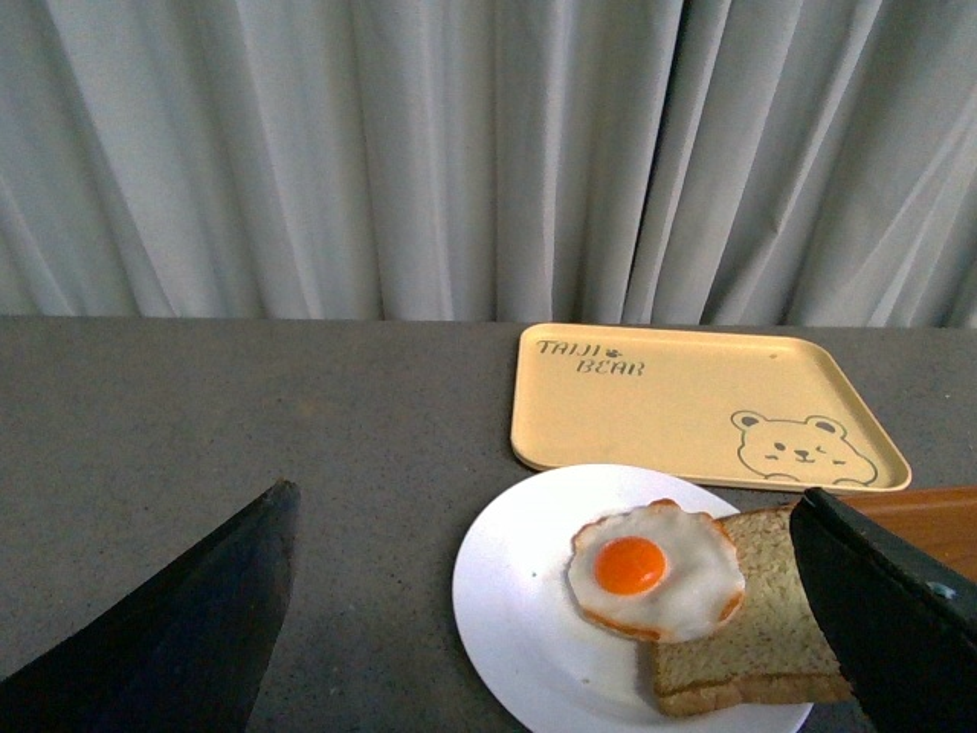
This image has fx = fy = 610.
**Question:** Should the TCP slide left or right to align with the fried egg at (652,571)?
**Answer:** Relative to the end effector, the fried egg at (652,571) falls on the right.

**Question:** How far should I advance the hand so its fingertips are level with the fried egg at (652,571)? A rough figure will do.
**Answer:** Only counting the approach direction, the fried egg at (652,571) is forward of the fingertip plane by 7 in.

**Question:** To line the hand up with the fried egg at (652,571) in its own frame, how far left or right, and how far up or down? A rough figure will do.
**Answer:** Aligning the claw with the fried egg at (652,571) in the gripper's frame takes 3 in to the right and 8 in down.

